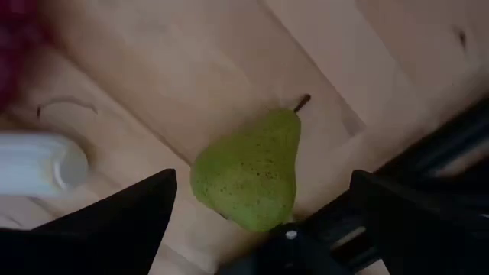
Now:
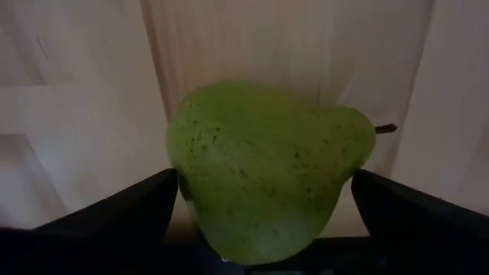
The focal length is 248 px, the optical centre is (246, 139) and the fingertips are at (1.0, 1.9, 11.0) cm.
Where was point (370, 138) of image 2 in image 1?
[293, 119]
